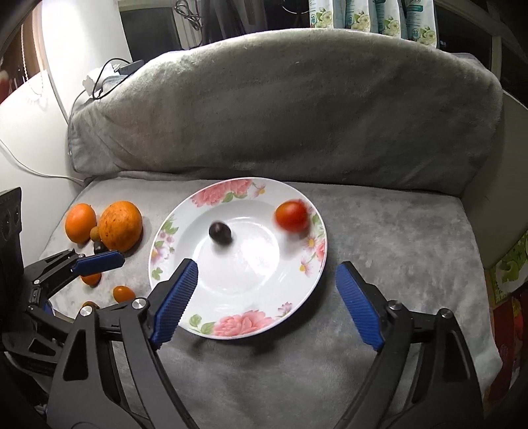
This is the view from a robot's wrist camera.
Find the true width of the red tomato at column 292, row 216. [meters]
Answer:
0.030 m
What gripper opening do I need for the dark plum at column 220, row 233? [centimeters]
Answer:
2.9 cm
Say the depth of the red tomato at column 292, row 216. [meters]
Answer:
0.179 m
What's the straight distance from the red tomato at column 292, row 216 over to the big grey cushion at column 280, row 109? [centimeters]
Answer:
11.6 cm
